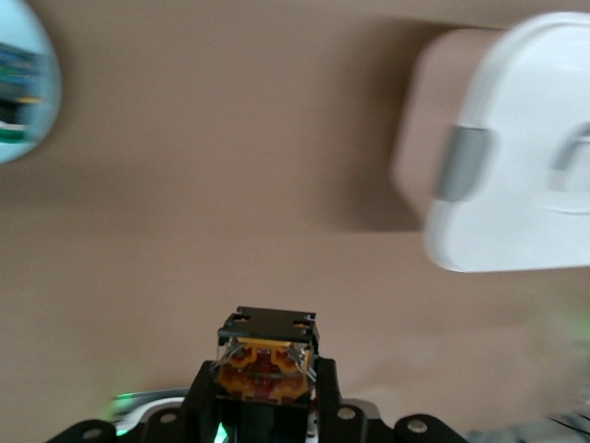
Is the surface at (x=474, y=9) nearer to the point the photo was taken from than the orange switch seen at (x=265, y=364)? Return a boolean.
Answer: false
